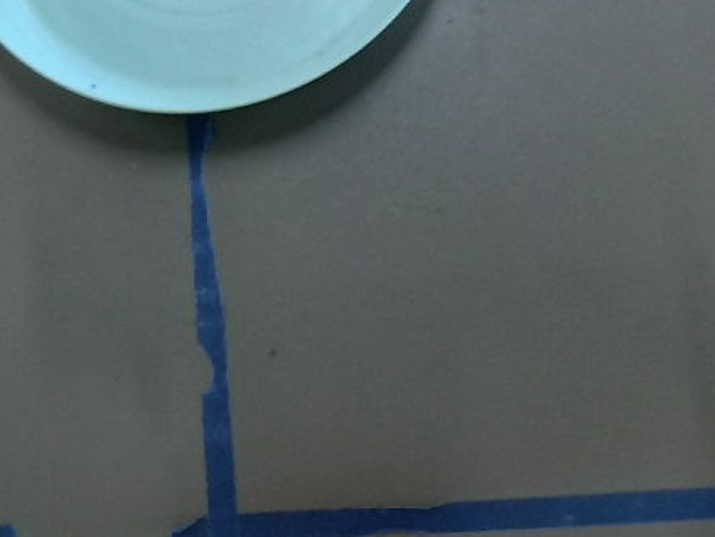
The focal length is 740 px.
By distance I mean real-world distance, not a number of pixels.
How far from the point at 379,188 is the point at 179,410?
0.339 feet

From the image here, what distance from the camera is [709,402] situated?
0.813 feet

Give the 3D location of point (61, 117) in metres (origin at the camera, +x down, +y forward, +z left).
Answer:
(-0.055, 0.261, 0.108)

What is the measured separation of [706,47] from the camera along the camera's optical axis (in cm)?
26.0

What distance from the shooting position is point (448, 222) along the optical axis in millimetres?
255

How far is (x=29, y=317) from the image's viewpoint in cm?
25.4

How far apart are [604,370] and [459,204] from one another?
7.3cm

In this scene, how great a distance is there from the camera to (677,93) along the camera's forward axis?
0.848 feet

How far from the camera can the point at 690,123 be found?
25.7 centimetres

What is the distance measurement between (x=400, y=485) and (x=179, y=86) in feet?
0.509

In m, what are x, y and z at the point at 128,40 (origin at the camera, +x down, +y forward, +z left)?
(-0.082, 0.259, 0.082)

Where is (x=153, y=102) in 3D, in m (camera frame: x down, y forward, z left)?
(-0.056, 0.246, 0.069)

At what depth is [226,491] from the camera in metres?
0.247

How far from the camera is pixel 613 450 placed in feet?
0.809

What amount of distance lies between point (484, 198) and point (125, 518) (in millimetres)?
165

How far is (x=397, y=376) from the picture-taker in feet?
0.821

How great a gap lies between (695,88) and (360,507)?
0.181m

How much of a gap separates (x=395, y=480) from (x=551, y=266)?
0.291 feet
